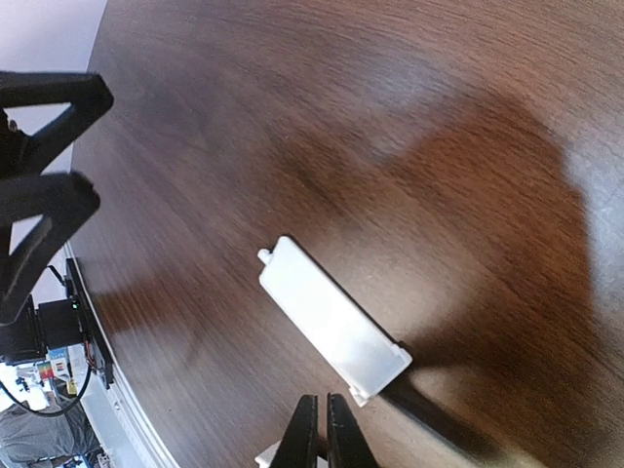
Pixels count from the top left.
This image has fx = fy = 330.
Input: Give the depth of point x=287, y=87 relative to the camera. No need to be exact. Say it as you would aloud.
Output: Eleven centimetres.
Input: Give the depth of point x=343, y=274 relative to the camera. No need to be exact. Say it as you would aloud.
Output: Ten centimetres.
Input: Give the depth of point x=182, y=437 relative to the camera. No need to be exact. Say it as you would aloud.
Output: Twenty-one centimetres.
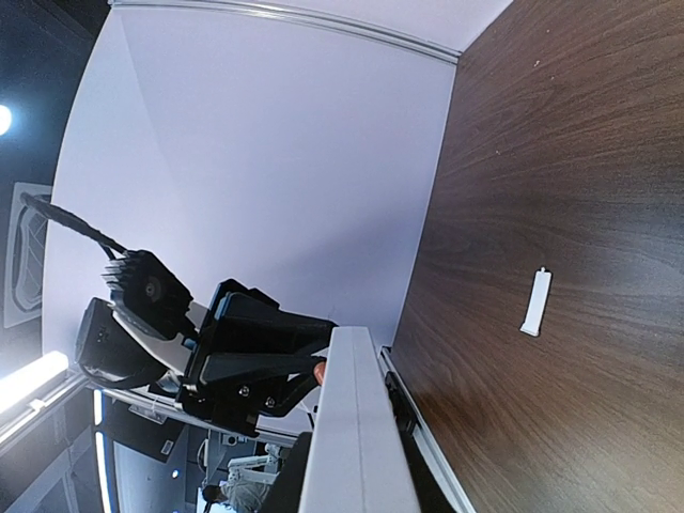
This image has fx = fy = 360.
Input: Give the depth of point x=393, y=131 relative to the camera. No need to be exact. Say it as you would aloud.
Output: Seventy-eight centimetres.
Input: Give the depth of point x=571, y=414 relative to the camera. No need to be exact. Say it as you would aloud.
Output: Twenty-three centimetres.
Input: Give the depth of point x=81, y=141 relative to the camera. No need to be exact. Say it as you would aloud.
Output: Seventy-two centimetres.
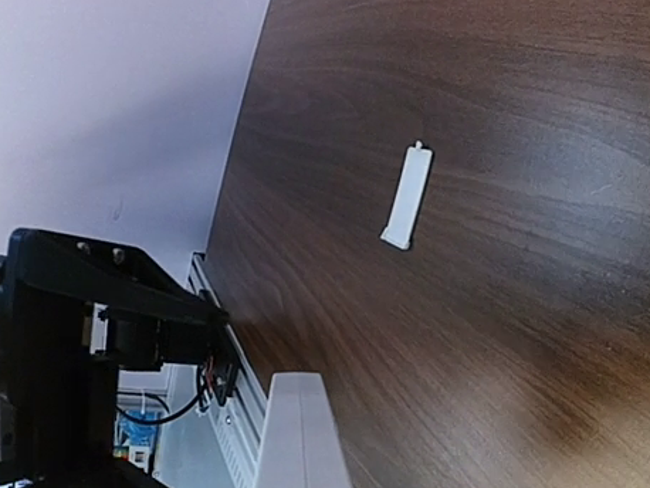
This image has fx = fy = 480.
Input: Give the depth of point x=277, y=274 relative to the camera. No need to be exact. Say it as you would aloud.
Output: Forty-six centimetres.
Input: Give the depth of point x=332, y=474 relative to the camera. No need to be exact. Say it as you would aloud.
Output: Nine centimetres.
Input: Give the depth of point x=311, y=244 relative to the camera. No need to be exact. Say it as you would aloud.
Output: Forty-one centimetres.
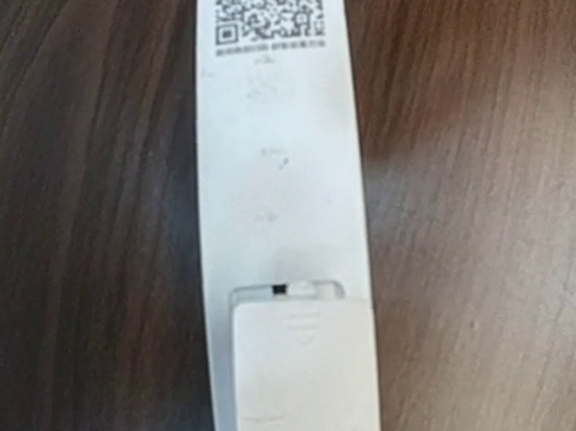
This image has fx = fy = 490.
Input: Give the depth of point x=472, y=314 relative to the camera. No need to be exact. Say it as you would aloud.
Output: Twelve centimetres.
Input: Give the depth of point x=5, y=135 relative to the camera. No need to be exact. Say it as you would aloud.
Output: Fourteen centimetres.
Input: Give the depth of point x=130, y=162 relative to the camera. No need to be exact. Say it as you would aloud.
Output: Thirteen centimetres.
